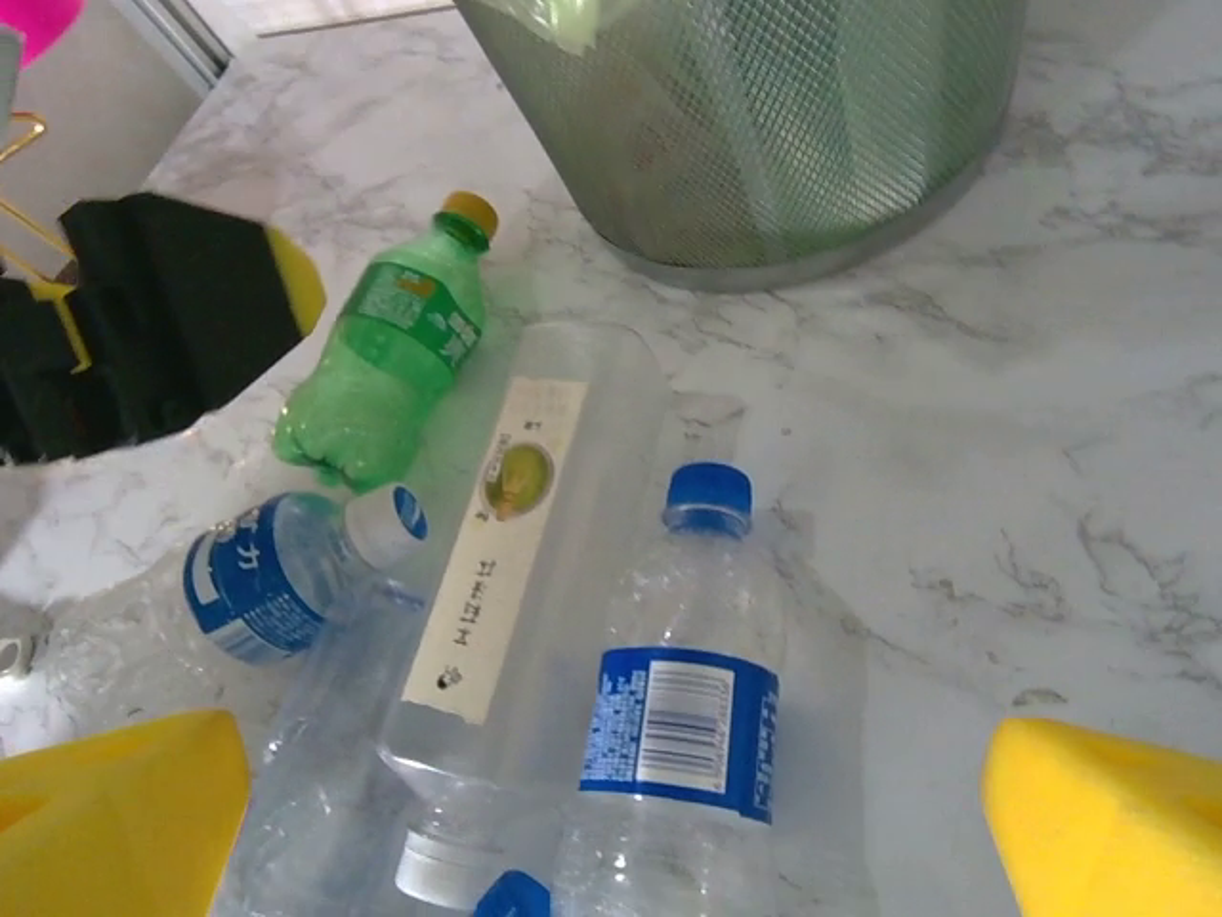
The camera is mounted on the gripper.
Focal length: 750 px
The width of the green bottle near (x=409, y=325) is 5.6cm.
